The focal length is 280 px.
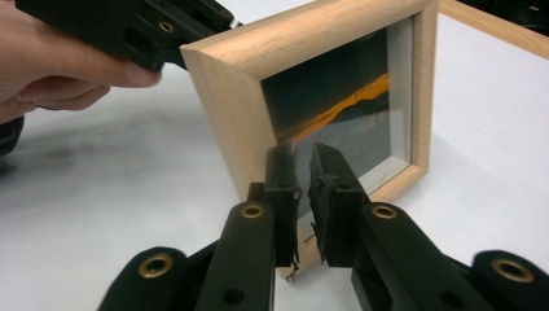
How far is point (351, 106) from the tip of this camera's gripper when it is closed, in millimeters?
53

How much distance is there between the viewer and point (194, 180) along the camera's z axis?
0.20m

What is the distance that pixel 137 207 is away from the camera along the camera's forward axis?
0.19 metres

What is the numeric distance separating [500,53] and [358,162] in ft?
0.84

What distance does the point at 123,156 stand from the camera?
0.21 m

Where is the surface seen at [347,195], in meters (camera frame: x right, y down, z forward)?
(0.019, 0.010, 0.074)

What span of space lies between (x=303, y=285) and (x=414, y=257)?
0.374 ft

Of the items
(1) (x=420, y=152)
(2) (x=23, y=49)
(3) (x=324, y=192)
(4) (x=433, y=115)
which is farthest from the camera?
(4) (x=433, y=115)

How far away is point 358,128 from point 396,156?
0.04m

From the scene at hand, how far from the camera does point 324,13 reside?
0.316 ft

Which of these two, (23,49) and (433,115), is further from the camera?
(433,115)

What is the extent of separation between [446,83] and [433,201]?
0.452ft

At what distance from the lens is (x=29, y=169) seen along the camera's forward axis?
0.21 metres

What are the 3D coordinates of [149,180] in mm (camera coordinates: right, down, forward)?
(-89, 18, 201)

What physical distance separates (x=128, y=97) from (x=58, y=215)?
11.8cm

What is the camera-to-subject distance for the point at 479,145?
0.710 feet

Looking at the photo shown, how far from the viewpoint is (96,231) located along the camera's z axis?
0.582 feet

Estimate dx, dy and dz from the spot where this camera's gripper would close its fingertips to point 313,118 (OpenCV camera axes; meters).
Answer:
(0.009, -0.023, 0.012)

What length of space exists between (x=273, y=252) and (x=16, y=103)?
0.571 ft

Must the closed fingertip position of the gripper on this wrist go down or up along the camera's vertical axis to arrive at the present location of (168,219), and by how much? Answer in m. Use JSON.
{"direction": "down", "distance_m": 0.035}

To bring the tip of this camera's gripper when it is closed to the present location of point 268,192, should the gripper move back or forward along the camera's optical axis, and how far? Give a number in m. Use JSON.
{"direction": "back", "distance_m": 0.038}

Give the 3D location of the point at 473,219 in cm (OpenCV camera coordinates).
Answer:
(12.8, 4.1, 17.9)

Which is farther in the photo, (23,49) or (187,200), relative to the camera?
(187,200)

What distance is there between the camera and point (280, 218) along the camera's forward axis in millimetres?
75

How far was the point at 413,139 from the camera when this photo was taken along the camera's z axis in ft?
0.57

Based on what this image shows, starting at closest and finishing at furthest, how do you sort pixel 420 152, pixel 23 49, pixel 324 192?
pixel 324 192 → pixel 23 49 → pixel 420 152

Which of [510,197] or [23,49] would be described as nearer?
[23,49]
